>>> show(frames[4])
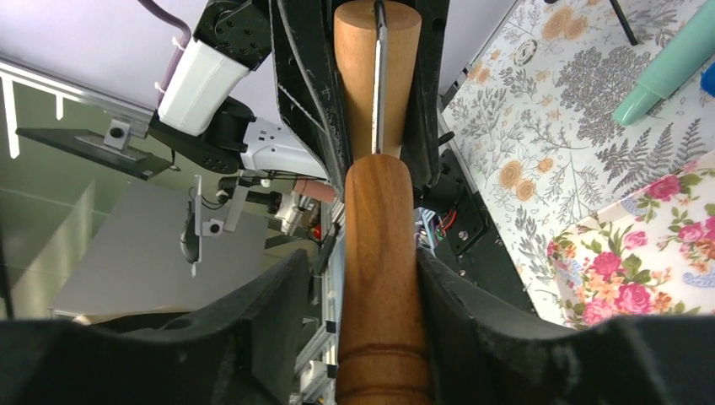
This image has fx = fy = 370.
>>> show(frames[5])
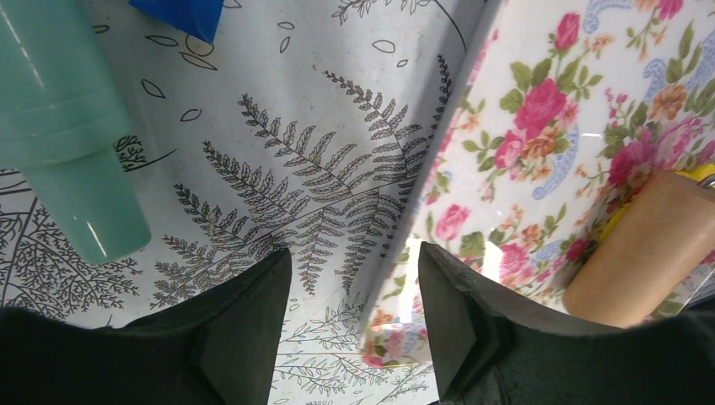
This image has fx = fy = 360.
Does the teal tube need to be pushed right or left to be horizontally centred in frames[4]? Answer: Left
